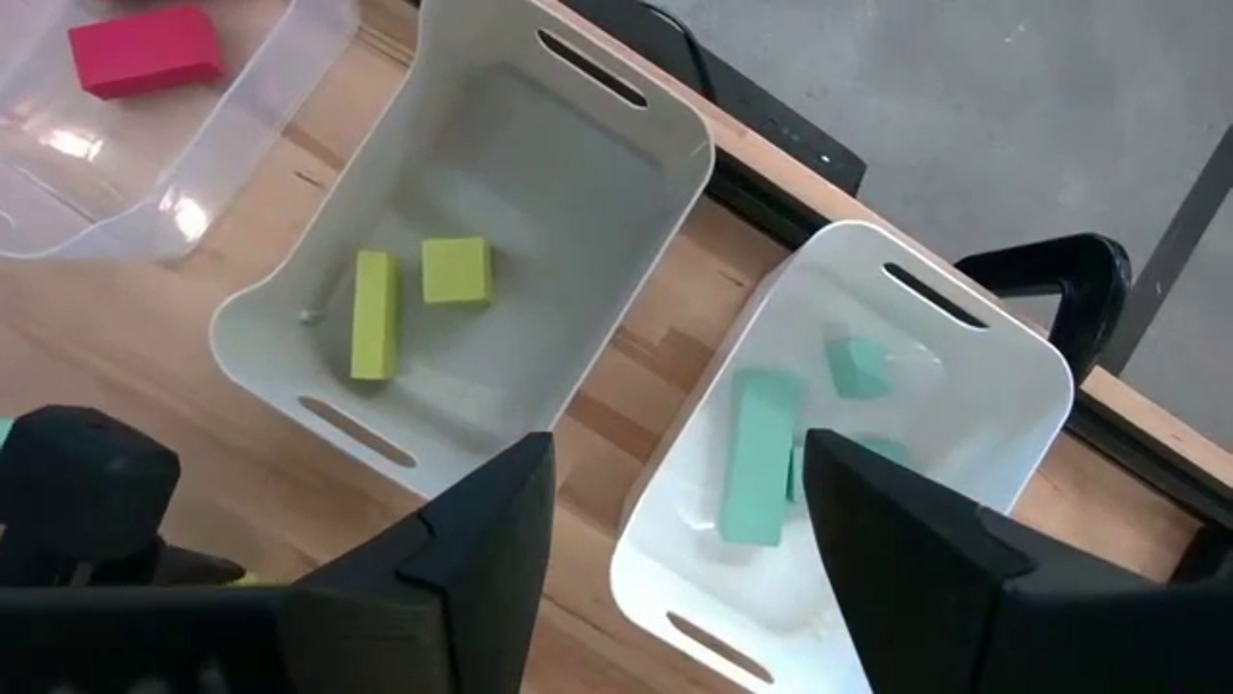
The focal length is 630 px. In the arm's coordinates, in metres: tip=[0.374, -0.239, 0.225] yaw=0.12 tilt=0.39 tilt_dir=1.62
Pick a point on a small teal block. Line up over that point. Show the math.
Small teal block: pixel (854, 353)
Where the gripper would land: (634, 397)
Gap right in the picture ≈ 0.122 m
Gap up in the picture ≈ 0.025 m
Picture right, in the arm's axes = (cos(yaw), sin(yaw)) = (cos(0.12), sin(0.12)) = (0.993, 0.120)
Picture up, in the arm's axes = (-sin(yaw), cos(yaw)) = (-0.120, 0.993)
Move = gap right × picture right + gap up × picture up = 0.122 × (0.993, 0.120) + 0.025 × (-0.120, 0.993) = (0.118, 0.039) m
Target = tip + move = (0.374, -0.239) + (0.118, 0.039) = (0.492, -0.200) m
Length of the move = √(0.118² + 0.039²) = 0.124 m
Lined up before the move (within 0.02 m)? 0.124 ≥ 0.02, so no
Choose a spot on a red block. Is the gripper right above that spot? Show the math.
Red block: pixel (147, 51)
Where the gripper would land: (634, 397)
Gap right in the picture ≈ -0.246 m
Gap up in the picture ≈ 0.173 m
Picture right, in the arm's axes = (cos(yaw), sin(yaw)) = (cos(0.12), sin(0.12)) = (0.993, 0.120)
Picture up, in the arm's axes = (-sin(yaw), cos(yaw)) = (-0.120, 0.993)
Move = gap right × picture right + gap up × picture up = -0.246 × (0.993, 0.120) + 0.173 × (-0.120, 0.993) = (-0.265, 0.142) m
Target = tip + move = (0.374, -0.239) + (-0.265, 0.142) = (0.109, -0.097) m
Length of the move = √((-0.265)² + 0.142²) = 0.301 m
Lined up (within 0.02 m)? 0.301 ≥ 0.02, so no
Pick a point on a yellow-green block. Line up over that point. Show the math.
Yellow-green block: pixel (455, 272)
Where the gripper would land: (634, 397)
Gap right in the picture ≈ -0.090 m
Gap up in the picture ≈ 0.062 m
Picture right, in the arm's axes = (cos(yaw), sin(yaw)) = (cos(0.12), sin(0.12)) = (0.993, 0.120)
Picture up, in the arm's axes = (-sin(yaw), cos(yaw)) = (-0.120, 0.993)
Move = gap right × picture right + gap up × picture up = -0.090 × (0.993, 0.120) + 0.062 × (-0.120, 0.993) = (-0.097, 0.051) m
Target = tip + move = (0.374, -0.239) + (-0.097, 0.051) = (0.277, -0.188) m
Length of the move = √((-0.097)² + 0.051²) = 0.110 m
Lined up before the move (within 0.02 m)? 0.110 ≥ 0.02, so no
